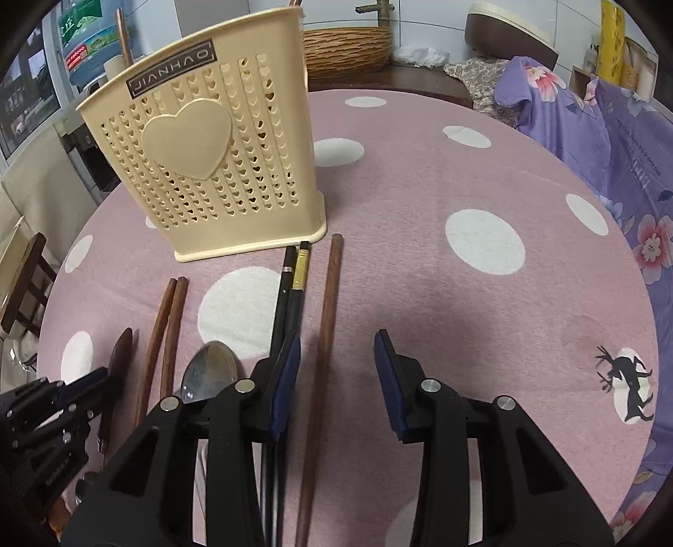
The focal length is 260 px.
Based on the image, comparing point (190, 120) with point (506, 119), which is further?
point (506, 119)

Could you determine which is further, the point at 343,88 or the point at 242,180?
the point at 343,88

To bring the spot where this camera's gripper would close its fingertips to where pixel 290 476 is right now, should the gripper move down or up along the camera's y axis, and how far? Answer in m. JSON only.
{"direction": "down", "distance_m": 0.067}

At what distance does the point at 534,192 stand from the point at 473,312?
0.601 feet

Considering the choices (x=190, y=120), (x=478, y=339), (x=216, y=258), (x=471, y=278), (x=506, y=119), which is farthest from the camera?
(x=506, y=119)

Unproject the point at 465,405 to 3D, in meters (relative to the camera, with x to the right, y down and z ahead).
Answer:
(0.044, 0.046, 0.072)

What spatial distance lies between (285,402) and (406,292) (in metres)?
0.10

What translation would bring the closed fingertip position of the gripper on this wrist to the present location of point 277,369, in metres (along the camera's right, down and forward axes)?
(-0.023, 0.000, -0.040)

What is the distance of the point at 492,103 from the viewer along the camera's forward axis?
1.314 feet

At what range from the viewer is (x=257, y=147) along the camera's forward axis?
0.406 feet

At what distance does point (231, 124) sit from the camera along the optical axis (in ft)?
0.35

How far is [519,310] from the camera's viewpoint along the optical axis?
14.1 cm

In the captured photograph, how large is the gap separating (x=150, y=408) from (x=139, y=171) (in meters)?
0.15

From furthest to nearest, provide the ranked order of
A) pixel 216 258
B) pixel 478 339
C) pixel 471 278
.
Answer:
1. pixel 216 258
2. pixel 471 278
3. pixel 478 339

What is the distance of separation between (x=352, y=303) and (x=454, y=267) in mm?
76

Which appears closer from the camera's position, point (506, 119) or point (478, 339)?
point (478, 339)

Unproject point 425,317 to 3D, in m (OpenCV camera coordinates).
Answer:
(0.052, 0.028, 0.146)

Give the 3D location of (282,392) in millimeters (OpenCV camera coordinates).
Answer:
(-19, 43, 83)

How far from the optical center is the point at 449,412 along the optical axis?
0.06 metres

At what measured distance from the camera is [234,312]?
0.523 ft

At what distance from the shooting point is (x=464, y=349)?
0.433 feet

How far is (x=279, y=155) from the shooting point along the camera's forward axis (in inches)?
5.13

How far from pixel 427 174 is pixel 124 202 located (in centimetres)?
41.0

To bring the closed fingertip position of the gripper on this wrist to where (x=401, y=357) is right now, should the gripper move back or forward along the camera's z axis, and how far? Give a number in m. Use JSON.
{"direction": "back", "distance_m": 0.033}

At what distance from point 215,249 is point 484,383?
20.7 centimetres

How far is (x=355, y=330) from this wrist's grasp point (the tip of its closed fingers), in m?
0.02

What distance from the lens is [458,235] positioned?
182mm
